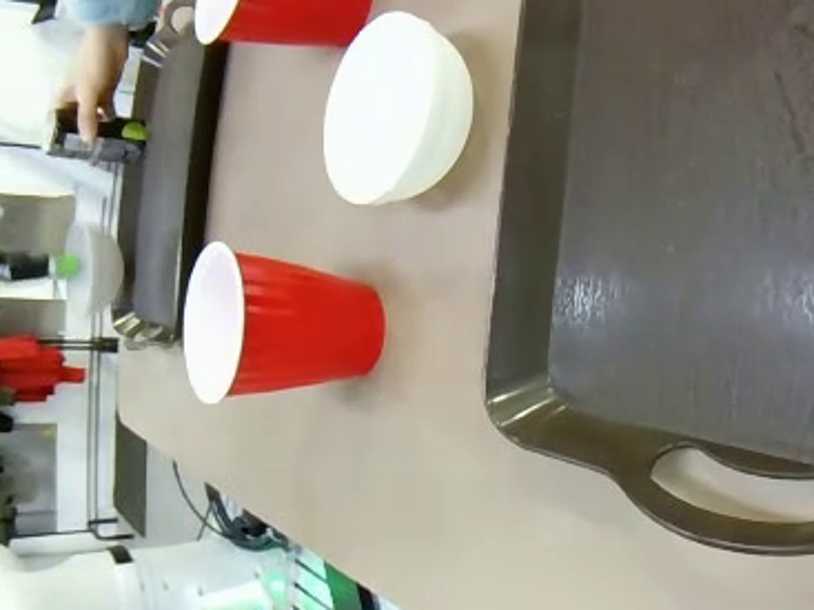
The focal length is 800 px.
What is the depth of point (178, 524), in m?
3.206
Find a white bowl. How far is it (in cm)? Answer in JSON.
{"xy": [400, 98], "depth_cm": 40.9}
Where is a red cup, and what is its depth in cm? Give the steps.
Position in the image: (271, 324)
Edge pixels: (285, 262), (285, 389)
Span in the image = 389 - 262 = 127 px
Physical span ~ 7.6 cm
Distance from the camera = focal length * physical span / span in the image = 800 * 7.6 / 127 = 47.9 cm
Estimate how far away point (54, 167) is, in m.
3.206
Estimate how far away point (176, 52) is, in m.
0.879
